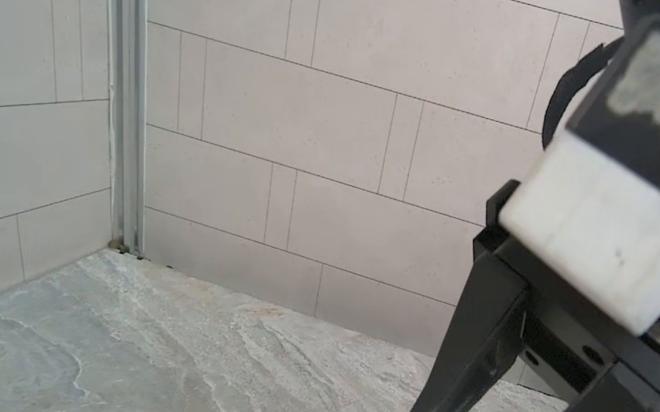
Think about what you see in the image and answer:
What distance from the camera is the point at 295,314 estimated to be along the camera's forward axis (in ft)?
2.254

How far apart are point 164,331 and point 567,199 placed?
0.602 meters

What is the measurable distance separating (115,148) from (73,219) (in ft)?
0.363

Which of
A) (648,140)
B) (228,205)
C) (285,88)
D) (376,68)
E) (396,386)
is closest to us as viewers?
(648,140)

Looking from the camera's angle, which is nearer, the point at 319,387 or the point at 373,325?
the point at 319,387

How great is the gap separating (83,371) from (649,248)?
57.8 centimetres

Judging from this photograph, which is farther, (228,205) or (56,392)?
(228,205)

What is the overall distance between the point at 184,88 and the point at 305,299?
1.101 feet

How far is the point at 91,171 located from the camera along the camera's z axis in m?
0.764

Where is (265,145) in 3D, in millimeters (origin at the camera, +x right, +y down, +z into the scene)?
(-84, -78, 734)

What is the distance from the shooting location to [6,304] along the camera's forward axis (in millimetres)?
632

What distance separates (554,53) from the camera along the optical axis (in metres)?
0.568

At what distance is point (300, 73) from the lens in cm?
69.2

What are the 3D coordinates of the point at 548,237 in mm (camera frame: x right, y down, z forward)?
(41, 6, 83)

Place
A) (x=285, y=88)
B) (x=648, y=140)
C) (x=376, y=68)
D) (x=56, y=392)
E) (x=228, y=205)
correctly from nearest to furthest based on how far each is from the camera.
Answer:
(x=648, y=140)
(x=56, y=392)
(x=376, y=68)
(x=285, y=88)
(x=228, y=205)

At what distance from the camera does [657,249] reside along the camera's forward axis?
70 millimetres

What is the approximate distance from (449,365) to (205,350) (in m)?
0.491

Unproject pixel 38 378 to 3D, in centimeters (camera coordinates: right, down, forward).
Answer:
(-27.7, 16.2, 52.6)

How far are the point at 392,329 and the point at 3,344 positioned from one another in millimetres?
458

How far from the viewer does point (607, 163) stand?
0.258 ft

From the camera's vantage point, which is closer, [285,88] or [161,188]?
[285,88]

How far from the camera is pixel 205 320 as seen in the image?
0.648 m

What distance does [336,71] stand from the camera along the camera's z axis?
0.674 m
